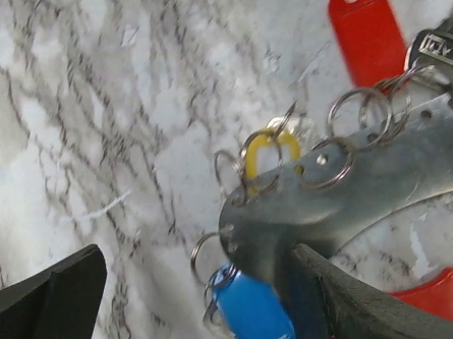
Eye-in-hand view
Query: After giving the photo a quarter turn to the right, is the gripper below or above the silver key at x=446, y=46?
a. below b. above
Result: b
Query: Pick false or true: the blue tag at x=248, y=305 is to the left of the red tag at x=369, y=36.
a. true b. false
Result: a
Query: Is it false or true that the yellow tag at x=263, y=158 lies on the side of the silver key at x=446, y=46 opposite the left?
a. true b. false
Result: b
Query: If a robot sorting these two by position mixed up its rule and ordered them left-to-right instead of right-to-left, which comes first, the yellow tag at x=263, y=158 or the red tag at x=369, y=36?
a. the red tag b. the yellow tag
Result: b
